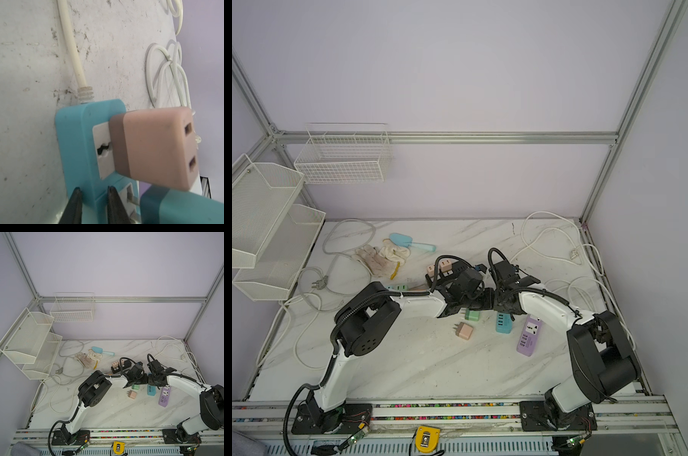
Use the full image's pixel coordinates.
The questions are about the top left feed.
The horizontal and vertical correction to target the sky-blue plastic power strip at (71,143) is 2 cm left and 3 cm up.
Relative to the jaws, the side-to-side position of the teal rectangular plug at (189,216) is 5 cm right.
